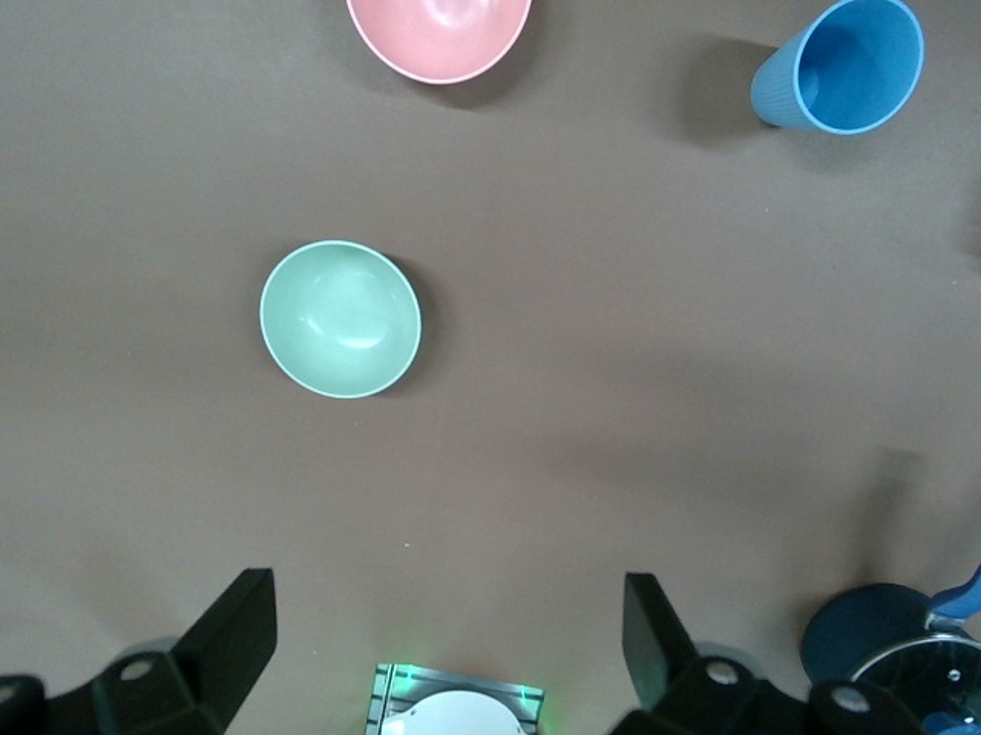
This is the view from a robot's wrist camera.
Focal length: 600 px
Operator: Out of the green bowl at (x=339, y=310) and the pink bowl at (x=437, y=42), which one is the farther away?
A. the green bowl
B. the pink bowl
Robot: A. the green bowl
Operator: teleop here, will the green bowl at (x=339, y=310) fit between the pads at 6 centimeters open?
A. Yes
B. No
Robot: B. No
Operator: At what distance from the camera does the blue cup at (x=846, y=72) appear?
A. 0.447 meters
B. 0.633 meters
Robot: A. 0.447 meters
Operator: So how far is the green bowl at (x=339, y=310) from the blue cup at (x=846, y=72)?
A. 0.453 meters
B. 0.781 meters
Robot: A. 0.453 meters
